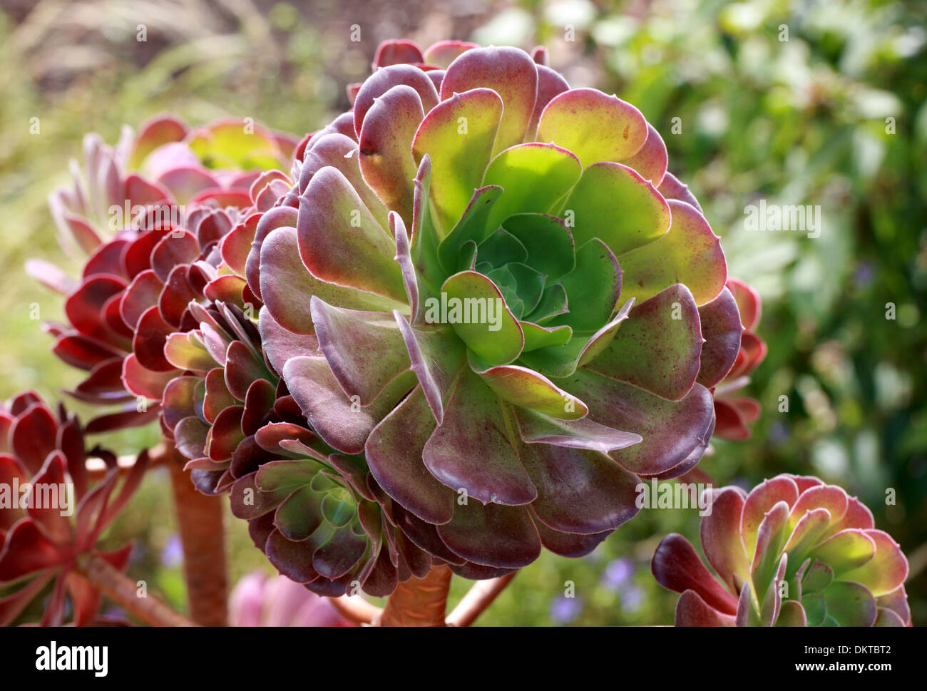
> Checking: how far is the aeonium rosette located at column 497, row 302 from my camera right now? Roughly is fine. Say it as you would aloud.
thirty-nine centimetres
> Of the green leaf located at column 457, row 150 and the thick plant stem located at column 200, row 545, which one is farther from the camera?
the thick plant stem
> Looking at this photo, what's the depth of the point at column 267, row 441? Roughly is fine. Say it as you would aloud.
forty centimetres
